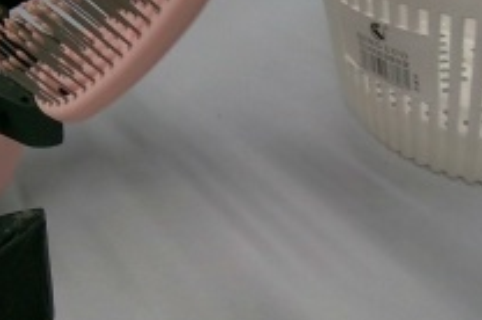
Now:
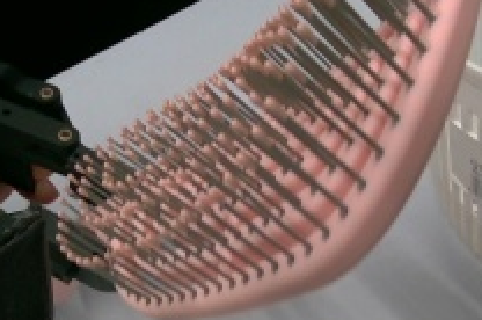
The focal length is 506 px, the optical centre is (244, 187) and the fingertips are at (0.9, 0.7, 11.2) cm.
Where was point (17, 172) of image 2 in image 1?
out of view
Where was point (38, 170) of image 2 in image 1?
out of view
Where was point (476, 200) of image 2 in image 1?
[367, 75]
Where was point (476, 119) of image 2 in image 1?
out of view
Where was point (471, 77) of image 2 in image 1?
out of view
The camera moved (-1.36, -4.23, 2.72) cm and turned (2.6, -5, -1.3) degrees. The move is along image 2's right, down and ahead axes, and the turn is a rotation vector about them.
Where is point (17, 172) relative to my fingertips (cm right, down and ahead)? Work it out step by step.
Match in image 1: out of view, so can't triangulate
Estimated depth ≈ 19.3 cm
Right of the camera = (x - centre x) * depth / focal length = (17 - 244) * 19.3 / 506 = -8.7 cm
Down from the camera = (y - centre y) * depth / focal length = (172 - 187) * 19.3 / 506 = -0.6 cm
Offset = (right, down, depth) - fingertips = (-8.7, -0.6, 19.3) - (0.9, 0.7, 11.2) = (-9.6, -1.3, 8.1) cm
Between the fingers? no
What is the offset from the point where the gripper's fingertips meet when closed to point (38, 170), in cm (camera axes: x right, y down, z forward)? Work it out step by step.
Match in image 1: out of view, so can't triangulate
Estimated depth ≈ 19.1 cm
Right of the camera = (x - centre x) * depth / focal length = (38 - 244) * 19.1 / 506 = -7.8 cm
Down from the camera = (y - centre y) * depth / focal length = (170 - 187) * 19.1 / 506 = -0.6 cm
Offset = (right, down, depth) - fingertips = (-7.8, -0.6, 19.1) - (0.9, 0.7, 11.2) = (-8.7, -1.3, 7.9) cm
Between the fingers? no
